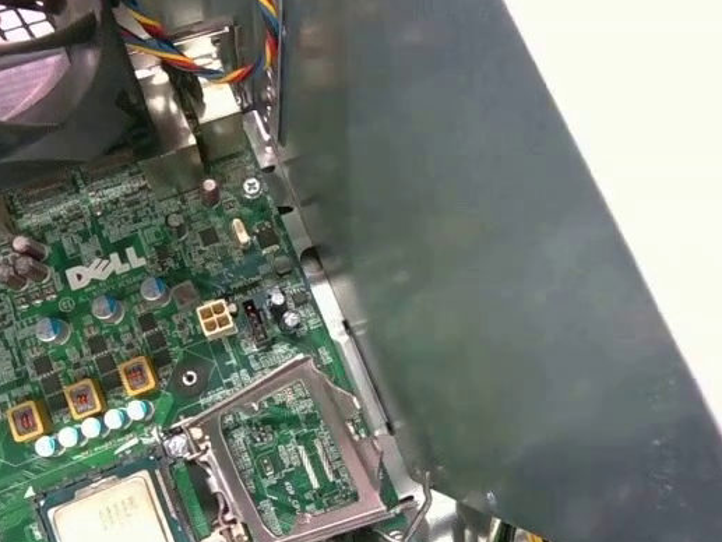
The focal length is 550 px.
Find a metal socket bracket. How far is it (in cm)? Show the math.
Location: (361, 454)
Edges: (251, 385), (335, 534)
Size in pixels = √((335 − 251)² + (534 − 385)²) = 171 px
True size ≈ 5.5 cm
Distance = focal length × true size / size in pixels = 550 × 5.5 / 171 = 17.7 cm
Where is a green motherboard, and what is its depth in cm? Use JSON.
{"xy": [32, 527], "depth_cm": 17.3}
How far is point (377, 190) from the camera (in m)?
0.119
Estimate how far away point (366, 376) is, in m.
0.197
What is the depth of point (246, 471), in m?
0.183
